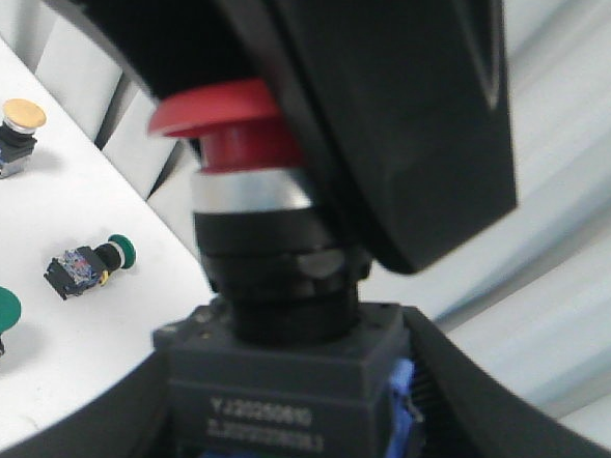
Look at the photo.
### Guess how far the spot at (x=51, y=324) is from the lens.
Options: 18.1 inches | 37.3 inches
18.1 inches

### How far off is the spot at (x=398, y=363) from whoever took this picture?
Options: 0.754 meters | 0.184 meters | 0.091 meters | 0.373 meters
0.091 meters

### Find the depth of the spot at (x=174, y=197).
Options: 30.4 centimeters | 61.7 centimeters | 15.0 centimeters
61.7 centimeters

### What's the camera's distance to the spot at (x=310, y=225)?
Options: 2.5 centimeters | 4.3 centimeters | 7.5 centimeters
7.5 centimeters

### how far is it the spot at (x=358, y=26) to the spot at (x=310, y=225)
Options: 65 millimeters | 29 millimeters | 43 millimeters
29 millimeters

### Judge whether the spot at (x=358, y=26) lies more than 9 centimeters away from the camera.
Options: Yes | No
No

